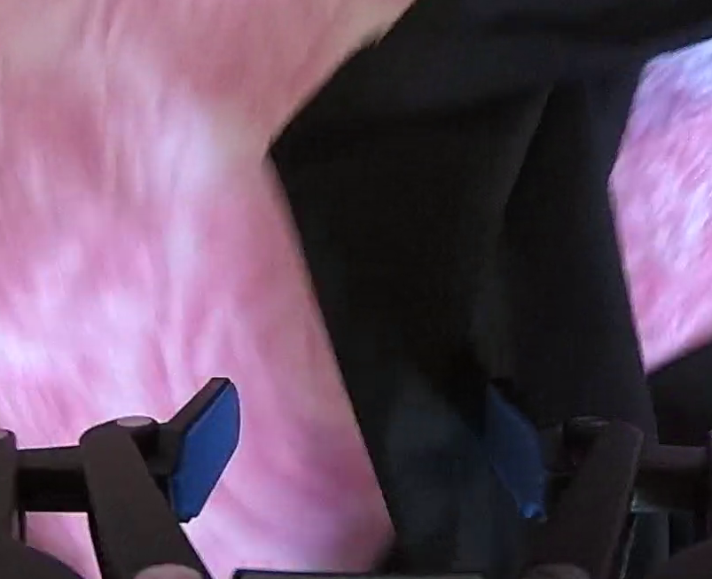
Question: Which object lies further away from the lens, point <633, 120> or point <1, 489>?
[A] point <1, 489> [B] point <633, 120>
Answer: [B]

Question: From the camera's point of view, how much farther is point <205, 73> than point <3, 470>?
[A] 6 inches [B] 8 inches [C] 12 inches [D] 4 inches
Answer: [A]

Question: Find which of point <181, 549> and point <11, 69> lies farther from the camera.
[A] point <181, 549> [B] point <11, 69>
Answer: [B]

Question: How long would a straight line from point <181, 549> to point <633, 120> be?
[A] 7 inches [B] 5 inches [C] 10 inches
Answer: [A]

